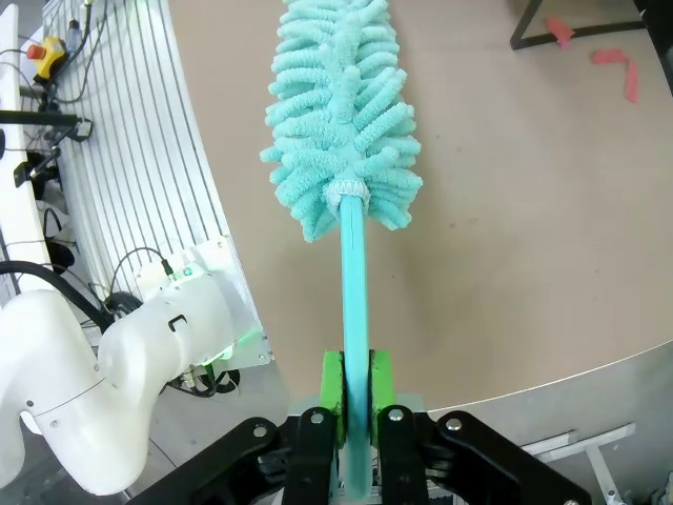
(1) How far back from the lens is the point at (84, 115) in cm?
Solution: 67.3cm
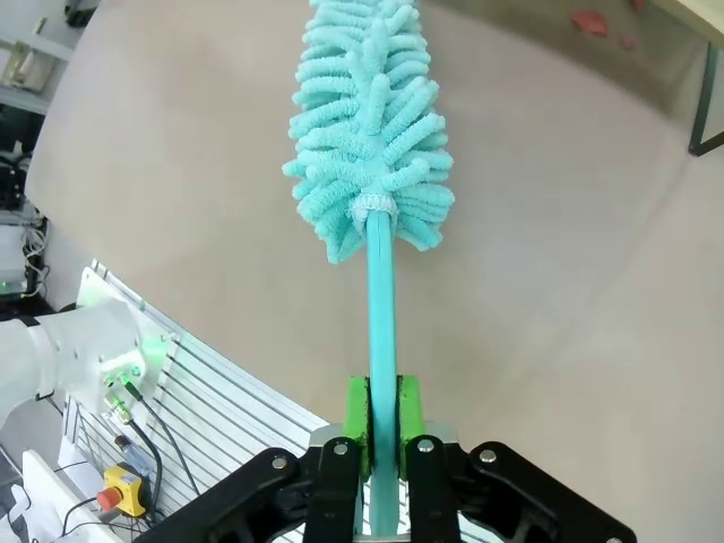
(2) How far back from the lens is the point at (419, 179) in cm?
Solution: 15.2cm
